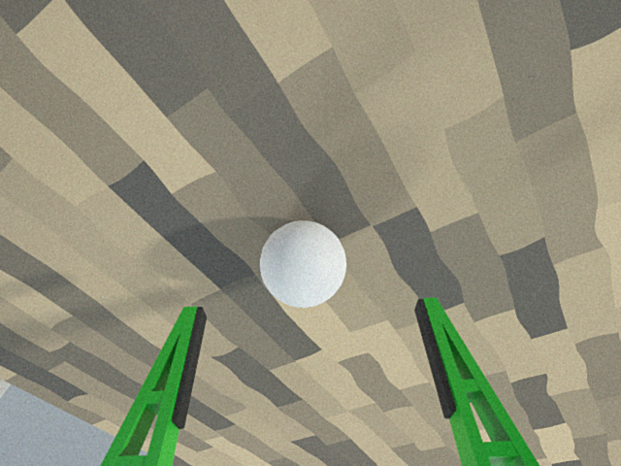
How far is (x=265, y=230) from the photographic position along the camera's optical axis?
5.39 inches

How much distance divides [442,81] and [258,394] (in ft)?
0.619

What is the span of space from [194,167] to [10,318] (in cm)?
13.5

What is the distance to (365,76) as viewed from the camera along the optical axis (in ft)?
0.337

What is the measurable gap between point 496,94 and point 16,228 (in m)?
0.178

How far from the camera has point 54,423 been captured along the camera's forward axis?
222.5 centimetres

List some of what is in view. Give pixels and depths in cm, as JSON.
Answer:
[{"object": "ball", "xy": [303, 264], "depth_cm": 11.1}]

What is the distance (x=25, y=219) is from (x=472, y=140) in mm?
165

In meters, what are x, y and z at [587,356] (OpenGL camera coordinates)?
(0.140, -0.062, -0.179)

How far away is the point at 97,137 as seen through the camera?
116mm

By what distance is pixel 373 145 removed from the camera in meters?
0.115

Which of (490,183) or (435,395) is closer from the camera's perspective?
(490,183)

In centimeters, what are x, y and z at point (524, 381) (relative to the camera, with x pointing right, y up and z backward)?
(11.7, -8.1, -19.4)

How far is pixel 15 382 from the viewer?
20.9 cm

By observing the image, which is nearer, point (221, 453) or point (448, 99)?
point (448, 99)

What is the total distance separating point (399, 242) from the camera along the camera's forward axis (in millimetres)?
139

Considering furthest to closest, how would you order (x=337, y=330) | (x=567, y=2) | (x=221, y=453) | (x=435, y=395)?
(x=221, y=453) → (x=435, y=395) → (x=337, y=330) → (x=567, y=2)

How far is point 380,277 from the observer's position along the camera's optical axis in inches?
5.91
